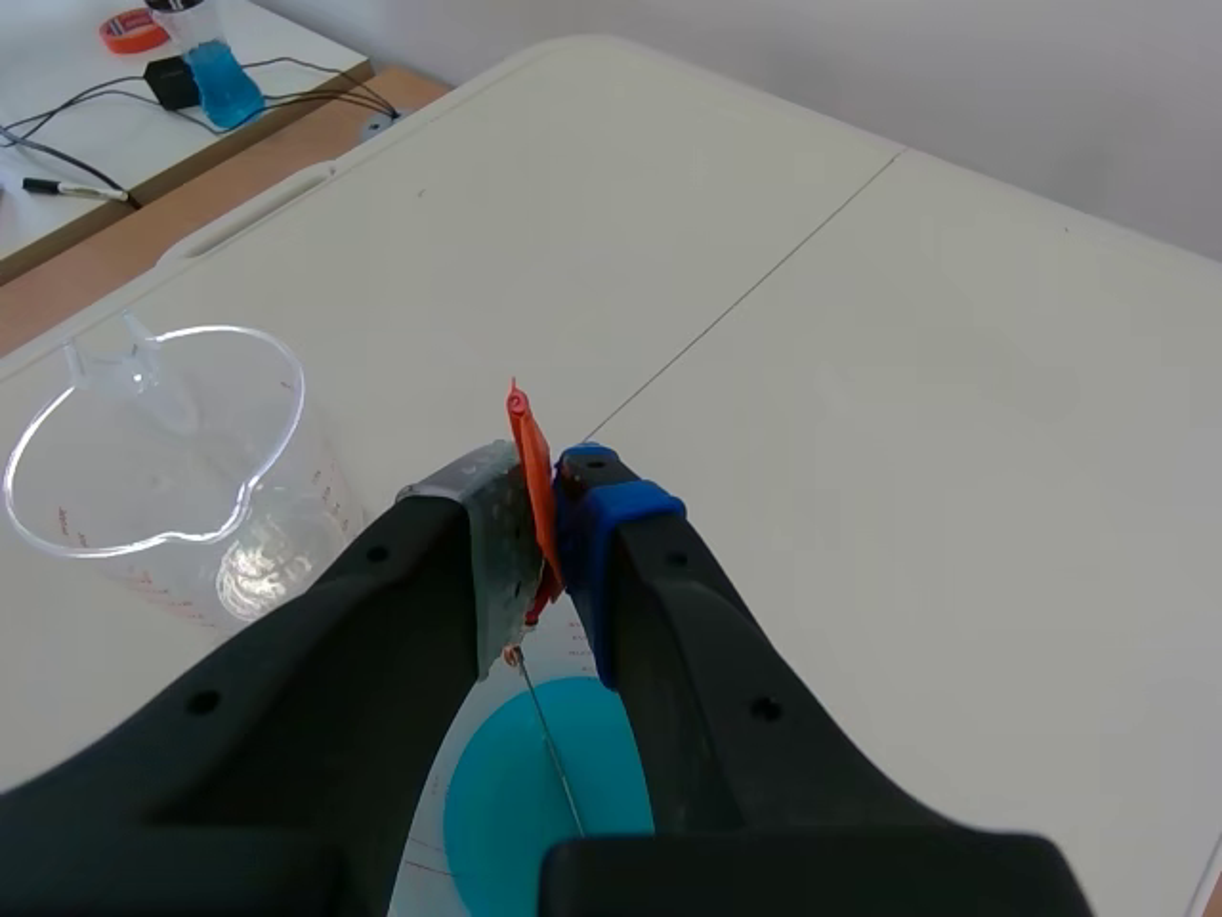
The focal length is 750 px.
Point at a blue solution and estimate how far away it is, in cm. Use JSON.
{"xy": [506, 810], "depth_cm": 23.0}
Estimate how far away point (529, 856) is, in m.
0.225
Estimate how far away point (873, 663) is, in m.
0.264
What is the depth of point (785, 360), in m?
0.345
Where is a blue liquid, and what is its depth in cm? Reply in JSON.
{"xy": [231, 100], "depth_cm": 88.0}
